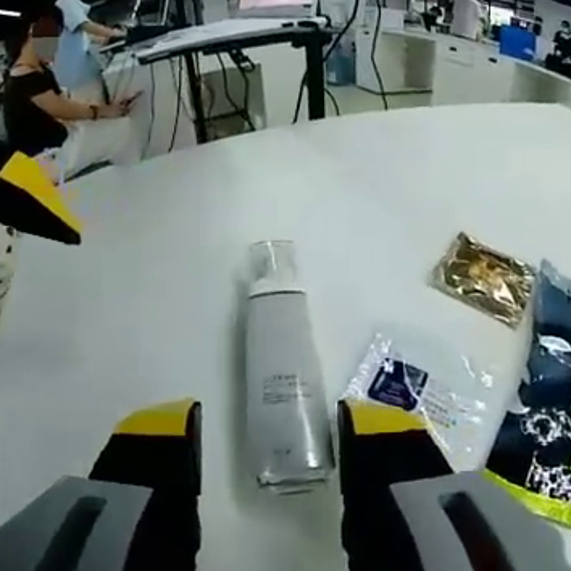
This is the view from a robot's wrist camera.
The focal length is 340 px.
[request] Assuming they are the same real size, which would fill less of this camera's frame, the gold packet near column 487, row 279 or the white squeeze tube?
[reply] the gold packet
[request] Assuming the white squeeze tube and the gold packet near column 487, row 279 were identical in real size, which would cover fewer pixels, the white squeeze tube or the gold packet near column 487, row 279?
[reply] the gold packet
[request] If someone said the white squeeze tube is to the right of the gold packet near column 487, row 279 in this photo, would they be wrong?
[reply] yes
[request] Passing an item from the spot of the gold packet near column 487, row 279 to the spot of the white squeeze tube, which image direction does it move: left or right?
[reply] left
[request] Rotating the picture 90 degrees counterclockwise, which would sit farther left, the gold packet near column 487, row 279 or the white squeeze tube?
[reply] the gold packet
